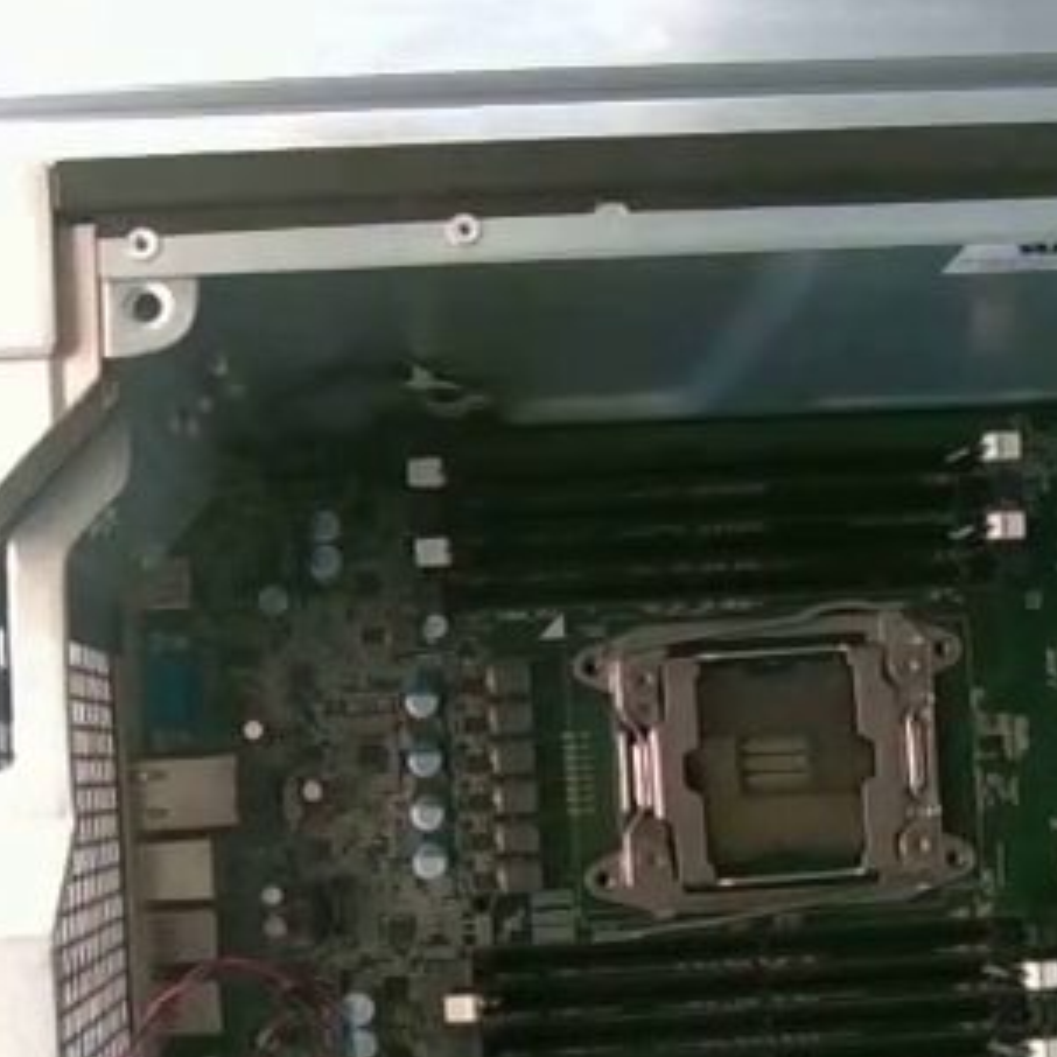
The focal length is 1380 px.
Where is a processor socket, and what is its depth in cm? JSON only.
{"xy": [782, 775], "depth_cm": 35.9}
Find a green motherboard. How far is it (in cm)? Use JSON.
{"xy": [698, 946], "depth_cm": 35.9}
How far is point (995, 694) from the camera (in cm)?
36.5
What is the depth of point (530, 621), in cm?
36.1
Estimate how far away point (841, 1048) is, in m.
0.36
